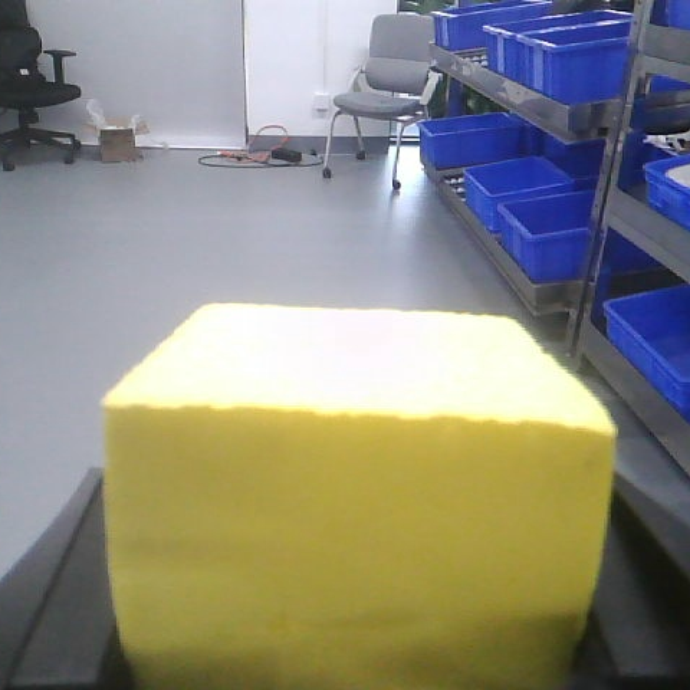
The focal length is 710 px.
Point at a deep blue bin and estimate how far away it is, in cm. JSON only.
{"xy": [469, 140], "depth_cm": 338.4}
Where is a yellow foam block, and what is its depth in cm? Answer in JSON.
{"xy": [357, 499], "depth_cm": 7.4}
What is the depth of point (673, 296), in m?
1.940
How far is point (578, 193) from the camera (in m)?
2.444
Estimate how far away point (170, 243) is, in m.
2.974
